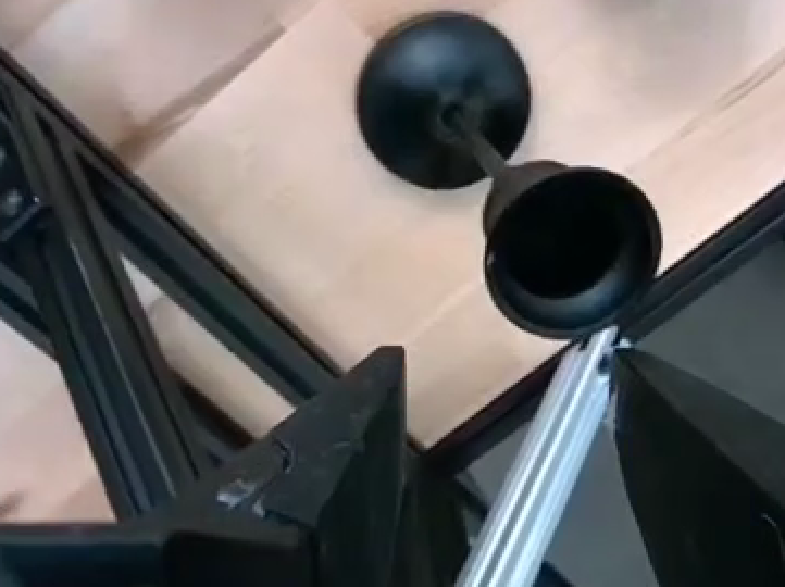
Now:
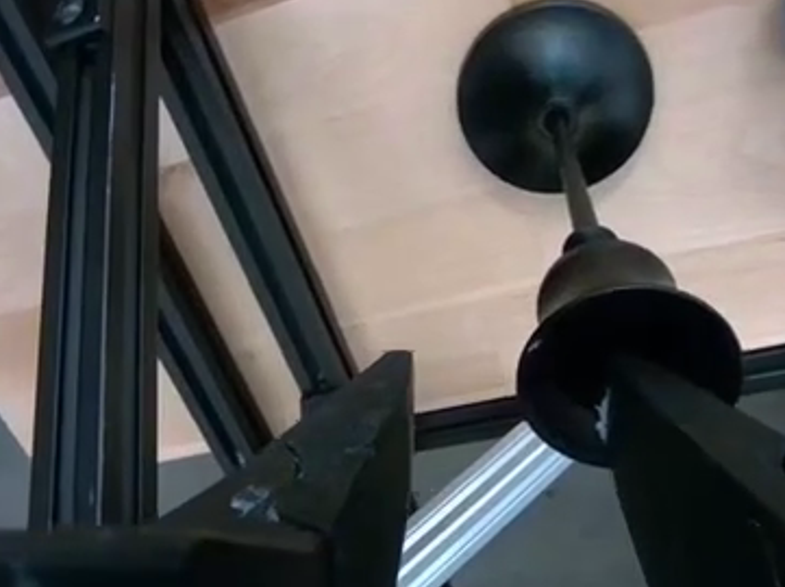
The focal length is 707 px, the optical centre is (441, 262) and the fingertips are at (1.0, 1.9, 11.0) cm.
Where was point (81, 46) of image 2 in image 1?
[32, 228]
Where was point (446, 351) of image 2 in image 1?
[456, 356]
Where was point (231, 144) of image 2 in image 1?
[191, 262]
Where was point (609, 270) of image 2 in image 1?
[522, 180]
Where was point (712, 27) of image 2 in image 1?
out of view
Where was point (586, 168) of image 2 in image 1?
[495, 142]
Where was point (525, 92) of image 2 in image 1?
[418, 105]
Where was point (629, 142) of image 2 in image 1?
[522, 107]
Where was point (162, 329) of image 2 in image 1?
[212, 460]
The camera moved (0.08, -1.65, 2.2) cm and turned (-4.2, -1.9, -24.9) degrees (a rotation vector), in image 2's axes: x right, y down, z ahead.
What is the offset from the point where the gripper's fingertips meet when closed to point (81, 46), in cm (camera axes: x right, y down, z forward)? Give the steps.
In image 1: (32, 228)
Lens distortion: small
Corrected for the turn = (32, 228) rotated by (4.2, 1.9, 24.9) degrees = (119, 14)
Disparity in x = 119 - 81 = 38 px
Pixels from centre = 119 - 441 = -322 px
Depth = (focal length × move right - pixels from centre × move ahead) / disparity = (707 × 0.08 - (-322) × 2.2) / 38 = (56.56 - (-708.4)) / 38 = 764.96 / 38 = 20.1 cm
Right of the camera = (x - centre x) × depth / focal length = (81 - 441) × 20.1 / 707 = -10.2 cm
Down from the camera = (y - centre y) × depth / focal length = (46 - 262) × 20.1 / 707 = -6.1 cm
Offset = (right, down, depth) - fingertips = (-10.2, -6.1, 20.1) - (1.0, 1.9, 11.0) = (-11.2, -8.0, 9.1) cm
If I closed now, would that point be between the fingertips? no
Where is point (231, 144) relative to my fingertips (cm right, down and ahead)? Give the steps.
In image 1: (191, 262)
Lens distortion: small
Corrected for the turn = (191, 262) rotated by (4.2, 1.9, 24.9) degrees = (249, 112)
Disparity in y = 112 - 144 = -32 px
Pixels from centre = 112 - 262 = -150 px
Depth = (focal length × move down - pixels from centre × move ahead) / disparity = (707 × (-1.65) - (-150) × 2.2) / (-32) = (-1166.55 - (-330)) / (-32) = -836.55 / (-32) = 26.1 cm
Right of the camera = (x - centre x) × depth / focal length = (231 - 441) × 26.1 / 707 = -7.8 cm
Down from the camera = (y - centre y) × depth / focal length = (144 - 262) × 26.1 / 707 = -4.4 cm
Offset = (right, down, depth) - fingertips = (-7.8, -4.4, 26.1) - (1.0, 1.9, 11.0) = (-8.8, -6.3, 15.1) cm
If I closed now, would that point be between the fingertips? no
